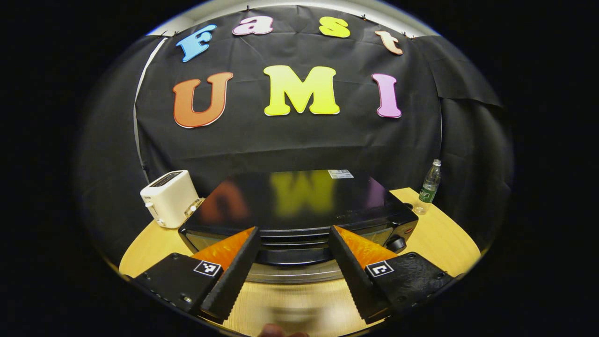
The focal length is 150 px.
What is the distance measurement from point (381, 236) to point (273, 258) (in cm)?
12.6

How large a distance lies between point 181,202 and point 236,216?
375 millimetres

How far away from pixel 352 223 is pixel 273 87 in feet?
2.011

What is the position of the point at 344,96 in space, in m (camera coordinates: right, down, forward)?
(0.196, -0.377, 0.551)

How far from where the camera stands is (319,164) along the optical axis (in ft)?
2.047

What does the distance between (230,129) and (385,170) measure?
739mm

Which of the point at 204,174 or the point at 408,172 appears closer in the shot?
the point at 204,174

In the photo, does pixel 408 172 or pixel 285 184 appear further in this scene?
pixel 408 172

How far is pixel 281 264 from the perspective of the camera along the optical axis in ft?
0.400

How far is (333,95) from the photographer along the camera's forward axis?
0.550 m

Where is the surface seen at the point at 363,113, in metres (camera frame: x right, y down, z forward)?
(0.288, -0.303, 0.578)

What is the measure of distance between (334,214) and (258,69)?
0.674 meters

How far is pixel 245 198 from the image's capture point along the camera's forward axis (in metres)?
0.203

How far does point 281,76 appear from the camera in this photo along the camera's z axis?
0.506 m

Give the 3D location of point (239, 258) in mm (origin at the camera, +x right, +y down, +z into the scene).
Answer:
(-42, 67, 82)

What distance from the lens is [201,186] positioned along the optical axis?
0.574 meters

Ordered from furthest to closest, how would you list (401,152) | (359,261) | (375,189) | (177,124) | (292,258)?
1. (401,152)
2. (177,124)
3. (375,189)
4. (292,258)
5. (359,261)

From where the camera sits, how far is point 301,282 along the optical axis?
0.632ft

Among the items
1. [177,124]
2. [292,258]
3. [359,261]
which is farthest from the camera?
[177,124]

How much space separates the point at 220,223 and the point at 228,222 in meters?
0.010

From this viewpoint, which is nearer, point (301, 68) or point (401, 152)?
point (301, 68)

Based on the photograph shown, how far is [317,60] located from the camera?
1.597ft

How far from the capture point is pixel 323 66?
1.646 feet
